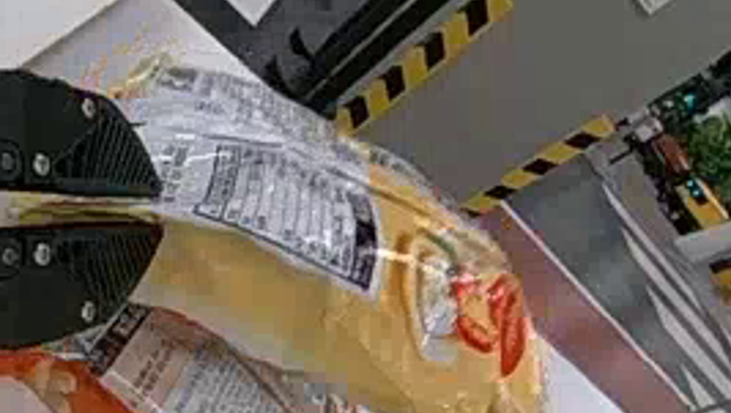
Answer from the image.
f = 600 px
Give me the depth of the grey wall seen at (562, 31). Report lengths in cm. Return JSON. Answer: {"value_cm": 204.3}
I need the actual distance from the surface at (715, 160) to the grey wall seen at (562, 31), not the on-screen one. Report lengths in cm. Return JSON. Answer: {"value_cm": 684.8}
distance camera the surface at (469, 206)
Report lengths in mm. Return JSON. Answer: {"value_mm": 2468}
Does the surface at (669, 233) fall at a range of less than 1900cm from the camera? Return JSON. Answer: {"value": true}
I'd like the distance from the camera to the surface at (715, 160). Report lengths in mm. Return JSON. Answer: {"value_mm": 7730}
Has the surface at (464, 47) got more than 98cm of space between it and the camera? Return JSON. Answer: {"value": true}
